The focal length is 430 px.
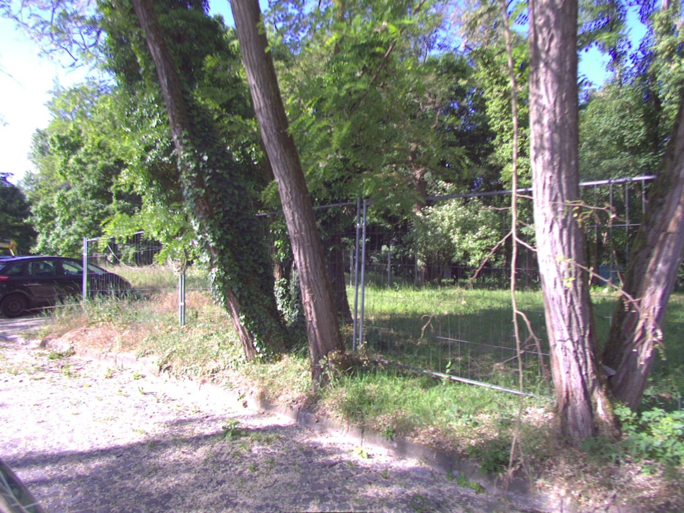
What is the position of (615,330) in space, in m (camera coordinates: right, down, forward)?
(4.85, 1.28, 7.65)

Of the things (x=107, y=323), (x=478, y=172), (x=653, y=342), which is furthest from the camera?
(x=478, y=172)

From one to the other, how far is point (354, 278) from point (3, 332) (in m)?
8.63

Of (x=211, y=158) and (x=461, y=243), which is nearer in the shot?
(x=211, y=158)

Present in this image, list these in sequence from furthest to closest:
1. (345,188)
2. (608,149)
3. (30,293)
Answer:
(608,149) → (30,293) → (345,188)

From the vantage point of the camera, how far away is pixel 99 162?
1232 inches

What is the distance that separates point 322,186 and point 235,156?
63.3 inches

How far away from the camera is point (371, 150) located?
4.27 meters

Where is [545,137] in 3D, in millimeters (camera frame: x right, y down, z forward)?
(1235, -699, 2603)

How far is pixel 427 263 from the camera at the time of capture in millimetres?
26186

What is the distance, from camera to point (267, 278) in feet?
17.9

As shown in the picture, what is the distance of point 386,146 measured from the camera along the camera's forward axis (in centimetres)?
433

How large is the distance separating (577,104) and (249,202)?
3.93m

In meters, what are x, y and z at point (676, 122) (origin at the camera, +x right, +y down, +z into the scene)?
(2.13, -0.83, 2.75)

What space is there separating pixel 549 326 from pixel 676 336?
1.92 m

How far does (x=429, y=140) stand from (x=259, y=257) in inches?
100

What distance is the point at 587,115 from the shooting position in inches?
99.2

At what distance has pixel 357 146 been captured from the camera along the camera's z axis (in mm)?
3603

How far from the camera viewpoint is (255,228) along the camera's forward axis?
539 cm

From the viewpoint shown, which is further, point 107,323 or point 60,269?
point 60,269

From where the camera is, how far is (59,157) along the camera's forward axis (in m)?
40.8

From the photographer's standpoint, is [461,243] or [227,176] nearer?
[227,176]

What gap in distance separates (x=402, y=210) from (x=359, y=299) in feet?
4.09
